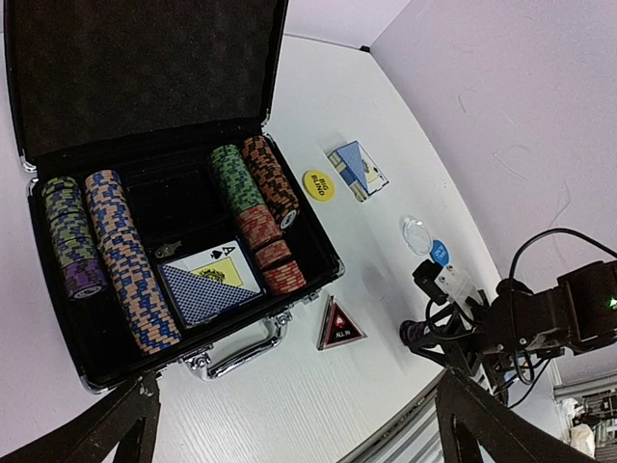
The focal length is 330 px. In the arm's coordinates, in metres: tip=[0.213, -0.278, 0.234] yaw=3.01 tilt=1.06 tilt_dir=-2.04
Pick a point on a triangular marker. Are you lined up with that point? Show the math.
Triangular marker: pixel (339, 332)
Going straight down, the gripper lands at: (172, 390)
Gap right in the picture ≈ 0.185 m
Gap up in the picture ≈ 0.080 m
Picture right, in the arm's axes = (cos(yaw), sin(yaw)) = (cos(3.01), sin(3.01)) = (-0.991, 0.131)
Picture up, in the arm's axes = (-sin(yaw), cos(yaw)) = (-0.131, -0.991)
Move = gap right × picture right + gap up × picture up = 0.185 × (-0.991, 0.131) + 0.080 × (-0.131, -0.991) = (-0.194, -0.055) m
Goal = tip + move = (0.213, -0.278) + (-0.194, -0.055) = (0.019, -0.333) m
Length of the move = √((-0.194)² + (-0.055)²) = 0.202 m
Lined up (within 0.02 m)? 0.202 ≥ 0.02, so no
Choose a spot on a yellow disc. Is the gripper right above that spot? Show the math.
Yellow disc: pixel (318, 183)
Going straight down, the gripper lands at: (172, 390)
Gap right in the picture ≈ 0.158 m
Gap up in the picture ≈ 0.286 m
Picture right, in the arm's axes = (cos(yaw), sin(yaw)) = (cos(3.01), sin(3.01)) = (-0.991, 0.131)
Picture up, in the arm's axes = (-sin(yaw), cos(yaw)) = (-0.131, -0.991)
Move = gap right × picture right + gap up × picture up = 0.158 × (-0.991, 0.131) + 0.286 × (-0.131, -0.991) = (-0.194, -0.263) m
Goal = tip + move = (0.213, -0.278) + (-0.194, -0.263) = (0.019, -0.541) m
Length of the move = √((-0.194)² + (-0.263)²) = 0.327 m
Lined up (within 0.02 m)? 0.327 ≥ 0.02, so no
